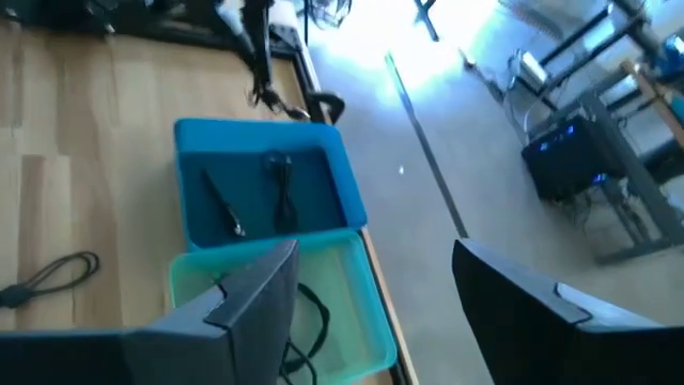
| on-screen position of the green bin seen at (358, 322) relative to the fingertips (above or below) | below |
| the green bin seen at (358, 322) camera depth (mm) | 513 |
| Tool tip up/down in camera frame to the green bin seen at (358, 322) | down |
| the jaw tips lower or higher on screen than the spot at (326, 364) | higher |
